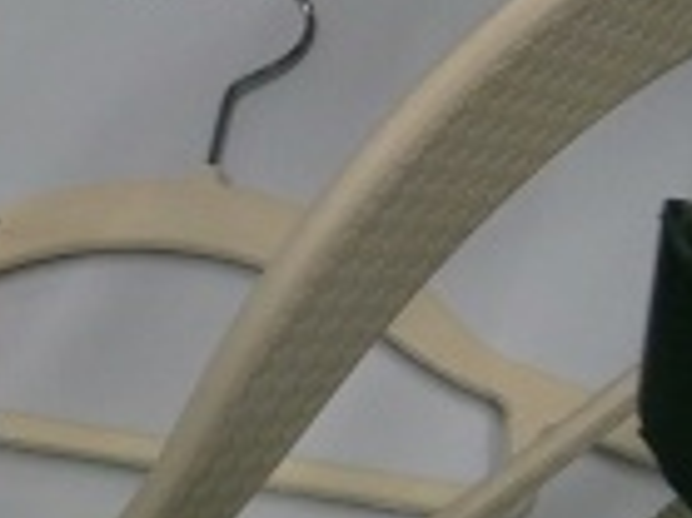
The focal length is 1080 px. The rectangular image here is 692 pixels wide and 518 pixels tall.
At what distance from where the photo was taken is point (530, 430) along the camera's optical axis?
227 mm

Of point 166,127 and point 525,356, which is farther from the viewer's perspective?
point 166,127

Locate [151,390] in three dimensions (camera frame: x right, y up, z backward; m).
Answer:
(-0.041, -0.028, -0.224)

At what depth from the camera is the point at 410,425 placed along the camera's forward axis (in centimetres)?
22.7

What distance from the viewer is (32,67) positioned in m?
0.27

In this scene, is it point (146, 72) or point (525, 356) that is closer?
point (525, 356)

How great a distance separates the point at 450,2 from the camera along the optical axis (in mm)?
300

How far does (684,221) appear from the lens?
99 mm

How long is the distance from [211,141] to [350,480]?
3.61 inches

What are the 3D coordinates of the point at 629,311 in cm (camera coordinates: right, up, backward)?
(6.1, -1.1, -24.8)

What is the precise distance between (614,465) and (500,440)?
2.3cm

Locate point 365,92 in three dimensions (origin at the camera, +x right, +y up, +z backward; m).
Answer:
(0.004, 0.043, -0.278)

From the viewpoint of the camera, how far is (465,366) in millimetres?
233

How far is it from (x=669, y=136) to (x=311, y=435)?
12.3 cm

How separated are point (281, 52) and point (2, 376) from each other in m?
0.12

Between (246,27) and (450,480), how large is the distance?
13.4cm

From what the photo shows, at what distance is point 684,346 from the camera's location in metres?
0.10

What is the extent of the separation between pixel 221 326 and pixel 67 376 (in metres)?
0.04

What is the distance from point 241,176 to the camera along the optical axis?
259mm

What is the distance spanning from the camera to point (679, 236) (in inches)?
3.83
